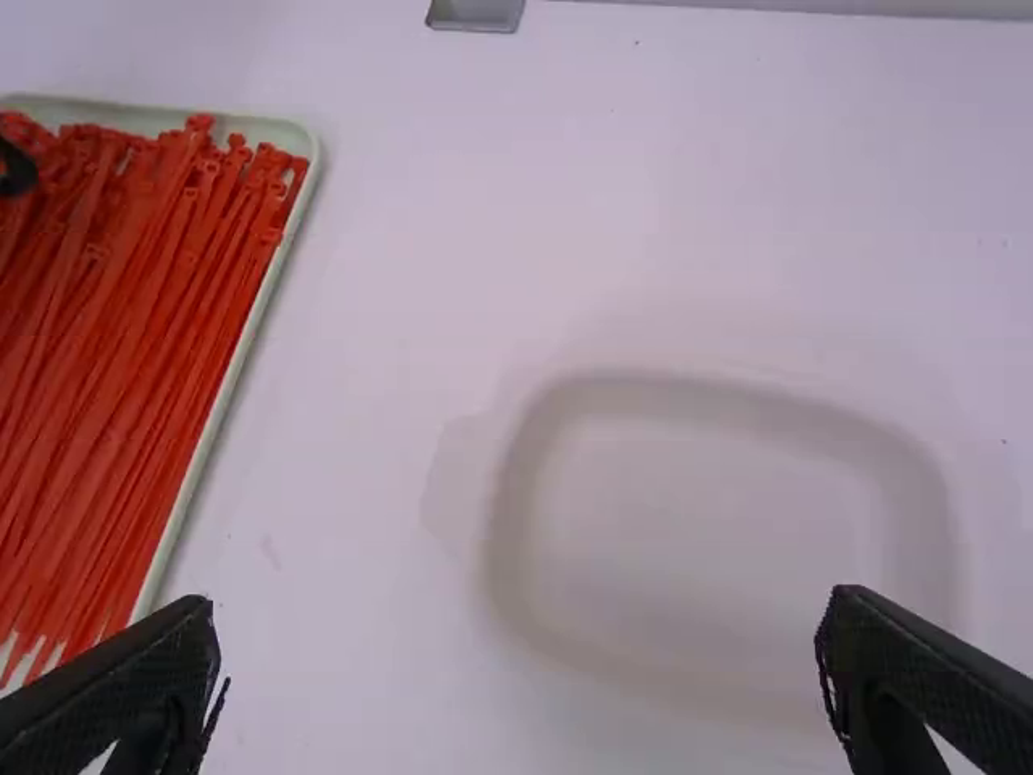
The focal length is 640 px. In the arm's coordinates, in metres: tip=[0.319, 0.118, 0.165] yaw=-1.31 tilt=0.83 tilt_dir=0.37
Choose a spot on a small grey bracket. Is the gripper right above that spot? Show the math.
Small grey bracket: at (489, 23)
Spot straight below the gripper: (577, 637)
Offset right in the picture ~ -0.043 m
Offset up in the picture ~ 0.380 m
Picture right, in the arm's axes = (cos(yaw), sin(yaw)) = (cos(-1.31), sin(-1.31)) = (0.258, -0.966)
Picture up, in the arm's axes = (-sin(yaw), cos(yaw)) = (0.966, 0.258)
Move = offset right * picture right + offset up * picture up = -0.043 * (0.258, -0.966) + 0.380 * (0.966, 0.258) = (0.356, 0.140) m
Target = tip + move = (0.319, 0.118) + (0.356, 0.140) = (0.675, 0.258) m
Distance to move = sqrt(0.356**2 + 0.140**2) = 0.383 m
Lined up (within 0.02 m)? 0.383 >= 0.02, so no
